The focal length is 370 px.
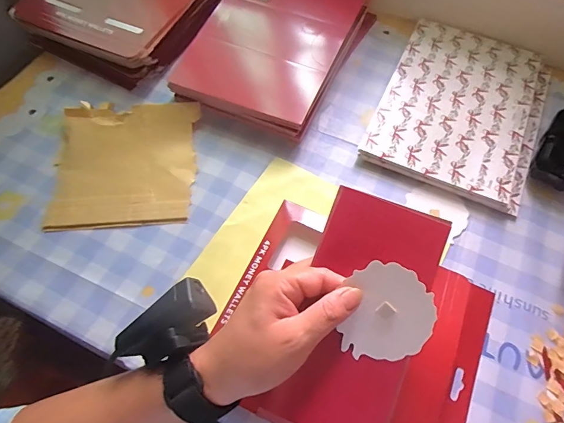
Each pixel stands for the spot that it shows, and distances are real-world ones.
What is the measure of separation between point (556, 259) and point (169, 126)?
455mm

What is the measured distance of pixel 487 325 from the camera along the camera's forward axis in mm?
351

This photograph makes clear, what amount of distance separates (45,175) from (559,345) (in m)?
0.559

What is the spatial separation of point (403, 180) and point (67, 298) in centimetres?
36.8

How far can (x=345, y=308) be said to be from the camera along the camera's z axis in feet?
0.831

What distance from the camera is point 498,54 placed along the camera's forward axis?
49.7 cm

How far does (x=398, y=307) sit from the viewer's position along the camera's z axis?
0.256 m

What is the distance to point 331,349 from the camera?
0.269 metres

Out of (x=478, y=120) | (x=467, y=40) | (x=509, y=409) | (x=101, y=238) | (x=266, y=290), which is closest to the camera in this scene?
(x=266, y=290)

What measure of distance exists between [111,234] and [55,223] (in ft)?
0.196

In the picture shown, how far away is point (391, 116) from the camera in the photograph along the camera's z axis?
452mm

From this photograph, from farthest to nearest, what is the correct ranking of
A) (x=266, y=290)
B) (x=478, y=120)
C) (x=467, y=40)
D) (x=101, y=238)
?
(x=467, y=40)
(x=478, y=120)
(x=101, y=238)
(x=266, y=290)

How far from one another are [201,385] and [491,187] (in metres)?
0.355

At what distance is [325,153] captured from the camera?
0.448 m

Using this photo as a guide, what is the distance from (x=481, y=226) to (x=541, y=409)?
179 mm

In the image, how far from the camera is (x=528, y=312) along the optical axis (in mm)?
355

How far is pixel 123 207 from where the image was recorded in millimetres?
408

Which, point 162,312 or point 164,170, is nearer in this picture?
point 162,312

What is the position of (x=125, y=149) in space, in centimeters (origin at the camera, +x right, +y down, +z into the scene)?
(-18.0, -7.1, 44.7)

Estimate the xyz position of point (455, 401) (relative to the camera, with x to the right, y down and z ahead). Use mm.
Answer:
(155, 169, 322)

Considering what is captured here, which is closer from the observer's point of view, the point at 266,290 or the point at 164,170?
the point at 266,290

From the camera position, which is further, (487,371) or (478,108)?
(478,108)

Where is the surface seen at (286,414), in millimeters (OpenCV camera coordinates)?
(4, 146, 268)
